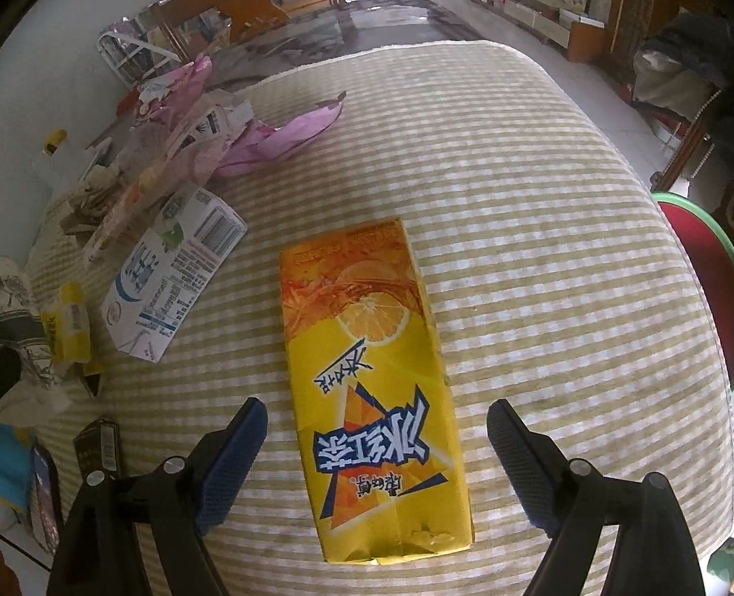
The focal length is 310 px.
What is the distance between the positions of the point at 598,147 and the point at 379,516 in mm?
267

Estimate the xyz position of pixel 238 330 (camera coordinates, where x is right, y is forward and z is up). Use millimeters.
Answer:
(-73, 165, -17)

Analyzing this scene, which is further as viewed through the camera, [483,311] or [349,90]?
[349,90]

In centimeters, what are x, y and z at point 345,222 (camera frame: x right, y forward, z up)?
(-1.2, 17.6, 4.4)

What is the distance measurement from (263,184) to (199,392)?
0.481 ft

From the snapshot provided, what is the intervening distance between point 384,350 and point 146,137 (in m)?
0.294

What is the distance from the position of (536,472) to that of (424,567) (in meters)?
0.085

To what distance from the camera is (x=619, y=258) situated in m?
0.133

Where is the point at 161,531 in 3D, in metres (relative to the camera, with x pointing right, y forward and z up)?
(-0.046, 0.042, -0.050)

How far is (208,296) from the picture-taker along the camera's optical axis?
0.179 meters

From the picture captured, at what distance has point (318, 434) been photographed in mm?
102

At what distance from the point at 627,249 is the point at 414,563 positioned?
8.06 inches

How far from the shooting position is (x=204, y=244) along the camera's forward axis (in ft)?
0.537

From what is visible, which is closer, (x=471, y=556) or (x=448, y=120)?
(x=471, y=556)

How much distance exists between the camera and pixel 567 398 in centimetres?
11.6

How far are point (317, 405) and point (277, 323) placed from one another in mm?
67

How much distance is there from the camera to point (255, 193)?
204 mm

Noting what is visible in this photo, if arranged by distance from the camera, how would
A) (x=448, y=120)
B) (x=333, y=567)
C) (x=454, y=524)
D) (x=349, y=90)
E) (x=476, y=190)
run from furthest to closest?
1. (x=349, y=90)
2. (x=448, y=120)
3. (x=476, y=190)
4. (x=333, y=567)
5. (x=454, y=524)

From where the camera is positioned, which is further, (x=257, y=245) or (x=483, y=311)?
(x=257, y=245)

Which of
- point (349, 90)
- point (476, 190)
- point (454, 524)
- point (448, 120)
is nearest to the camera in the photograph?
point (454, 524)

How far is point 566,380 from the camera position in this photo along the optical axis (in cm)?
12.0

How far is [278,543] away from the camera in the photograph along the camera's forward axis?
0.116 metres

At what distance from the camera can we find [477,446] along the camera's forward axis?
4.68 inches
